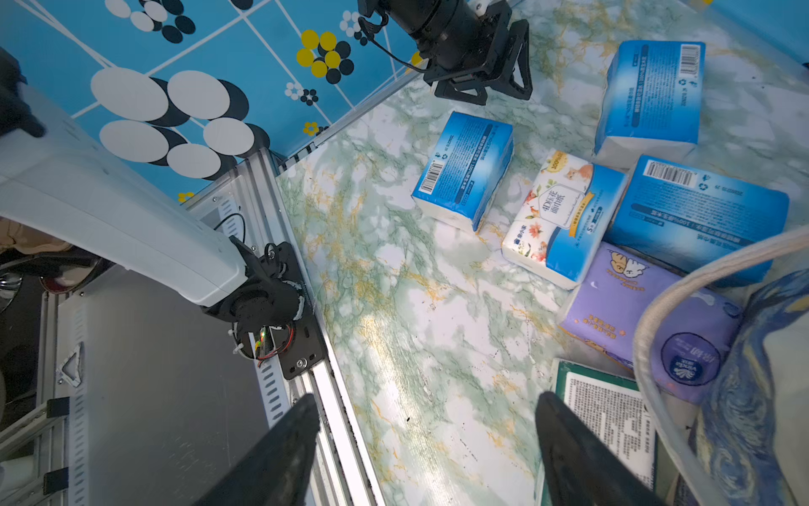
the blue pack @ (x=689, y=215) distance from fingertips: 34 cm.
lens-to-lilac pack @ (x=605, y=306) distance: 29 cm.
the lilac pack @ (x=605, y=306) offset left or right of the jaws: Right: 19 cm.
